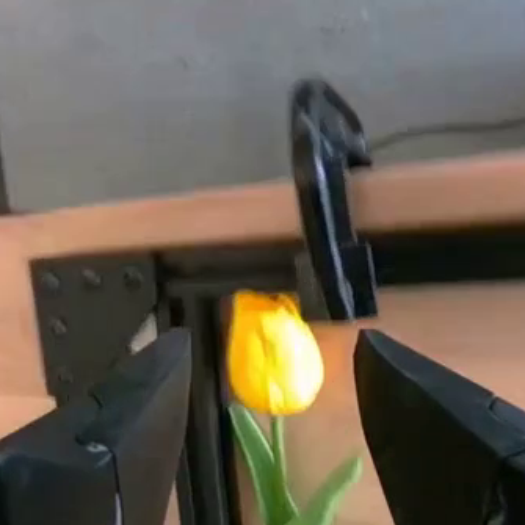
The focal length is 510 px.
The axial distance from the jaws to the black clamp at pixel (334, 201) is 0.06 meters.
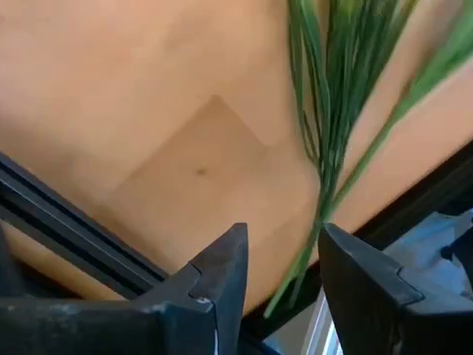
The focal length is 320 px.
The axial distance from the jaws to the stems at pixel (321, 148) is 0.11 meters.
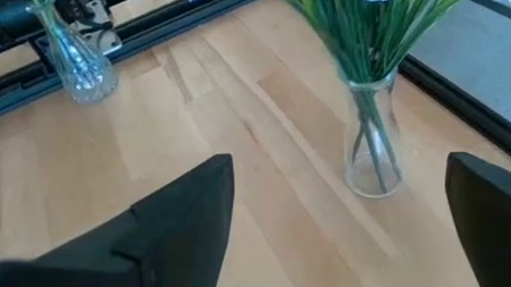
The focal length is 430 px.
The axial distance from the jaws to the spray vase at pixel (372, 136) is 0.24 meters.
